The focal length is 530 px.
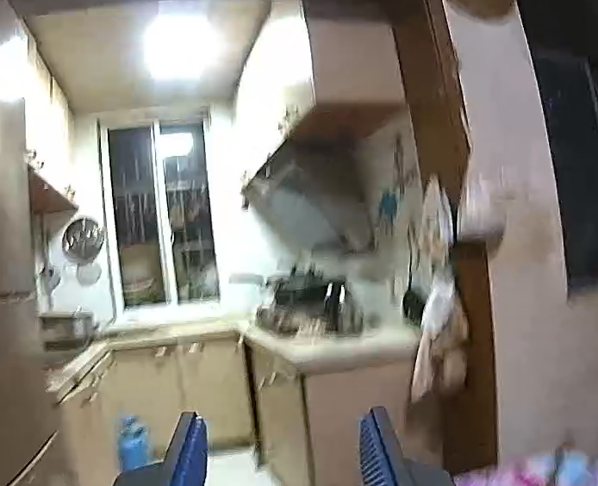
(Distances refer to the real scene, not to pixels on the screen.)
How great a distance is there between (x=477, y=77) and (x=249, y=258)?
7.549ft

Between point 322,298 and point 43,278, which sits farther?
point 43,278

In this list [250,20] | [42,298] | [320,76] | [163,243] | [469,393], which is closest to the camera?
[469,393]

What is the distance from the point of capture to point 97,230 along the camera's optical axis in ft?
11.153

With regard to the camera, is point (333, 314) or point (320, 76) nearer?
point (320, 76)

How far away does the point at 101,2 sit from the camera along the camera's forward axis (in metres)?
1.633

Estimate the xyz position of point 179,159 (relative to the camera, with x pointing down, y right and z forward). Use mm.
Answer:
(-605, -852, 3726)

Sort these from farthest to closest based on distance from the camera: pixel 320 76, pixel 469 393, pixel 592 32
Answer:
pixel 592 32, pixel 320 76, pixel 469 393

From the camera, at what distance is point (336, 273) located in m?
2.918

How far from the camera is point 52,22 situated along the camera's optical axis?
2.140m

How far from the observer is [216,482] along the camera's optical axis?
8.579ft

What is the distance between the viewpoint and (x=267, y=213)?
3476mm

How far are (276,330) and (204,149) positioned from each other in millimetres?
1810

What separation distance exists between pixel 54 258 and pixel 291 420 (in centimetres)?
217.8

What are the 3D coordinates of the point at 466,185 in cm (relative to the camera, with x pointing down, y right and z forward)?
(-18.5, 52.6, 160.9)

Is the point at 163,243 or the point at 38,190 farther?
the point at 163,243

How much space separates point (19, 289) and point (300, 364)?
3.270 ft

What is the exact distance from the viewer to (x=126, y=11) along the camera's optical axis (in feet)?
7.295

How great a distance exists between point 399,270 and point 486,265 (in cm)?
63.3

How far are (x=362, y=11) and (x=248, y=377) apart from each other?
6.821 feet

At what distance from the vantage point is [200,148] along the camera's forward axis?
3.762m

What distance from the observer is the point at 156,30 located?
248.2 cm

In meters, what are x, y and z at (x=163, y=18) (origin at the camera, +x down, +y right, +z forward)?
(-1.101, -0.646, 2.364)
